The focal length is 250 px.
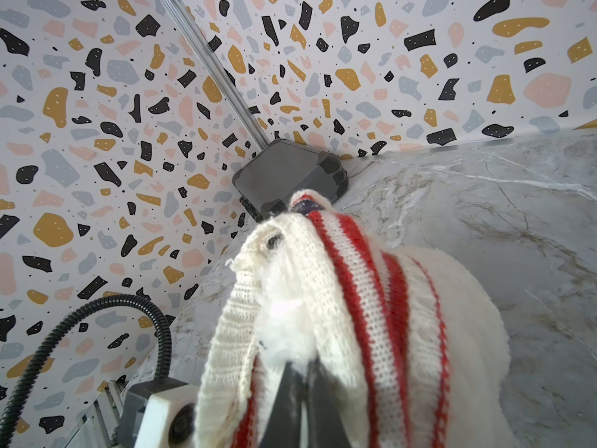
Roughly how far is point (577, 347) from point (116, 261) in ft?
2.63

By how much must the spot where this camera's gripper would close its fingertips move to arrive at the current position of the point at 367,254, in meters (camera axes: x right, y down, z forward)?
(0.026, -0.039, 0.003)

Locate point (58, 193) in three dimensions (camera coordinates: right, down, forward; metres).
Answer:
(-0.506, -0.060, 0.541)

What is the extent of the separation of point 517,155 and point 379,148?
29.8cm

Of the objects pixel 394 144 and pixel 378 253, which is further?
pixel 394 144

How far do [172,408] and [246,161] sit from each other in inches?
29.94

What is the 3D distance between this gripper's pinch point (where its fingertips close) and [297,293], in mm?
25

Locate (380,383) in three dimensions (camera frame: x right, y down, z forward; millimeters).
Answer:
(26, 48, 80)

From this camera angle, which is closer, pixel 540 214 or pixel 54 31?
pixel 540 214

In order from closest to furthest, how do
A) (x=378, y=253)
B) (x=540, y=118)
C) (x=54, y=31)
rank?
(x=378, y=253) < (x=540, y=118) < (x=54, y=31)

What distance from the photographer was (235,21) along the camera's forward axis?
616 mm

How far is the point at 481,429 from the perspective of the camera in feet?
0.31

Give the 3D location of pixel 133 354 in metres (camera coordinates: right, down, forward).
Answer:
(-0.411, 0.306, 0.643)

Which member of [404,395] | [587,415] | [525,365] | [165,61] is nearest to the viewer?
[404,395]

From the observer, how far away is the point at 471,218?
39.7cm

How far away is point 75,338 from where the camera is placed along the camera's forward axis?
1.860 ft

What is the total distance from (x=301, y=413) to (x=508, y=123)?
2.016 feet

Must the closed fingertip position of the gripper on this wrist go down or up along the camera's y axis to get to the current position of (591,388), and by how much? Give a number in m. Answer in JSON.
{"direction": "down", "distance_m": 0.092}

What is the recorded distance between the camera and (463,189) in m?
0.44

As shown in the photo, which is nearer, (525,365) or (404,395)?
(404,395)

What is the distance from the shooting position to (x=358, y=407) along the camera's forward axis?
0.08 m

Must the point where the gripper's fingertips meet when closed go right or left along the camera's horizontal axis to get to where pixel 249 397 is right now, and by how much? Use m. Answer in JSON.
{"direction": "left", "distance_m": 0.022}

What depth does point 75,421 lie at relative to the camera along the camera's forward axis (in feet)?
1.88

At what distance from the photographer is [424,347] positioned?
91 mm

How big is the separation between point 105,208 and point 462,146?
2.653ft

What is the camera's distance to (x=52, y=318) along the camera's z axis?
0.54 metres

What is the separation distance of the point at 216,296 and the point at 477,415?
590 millimetres
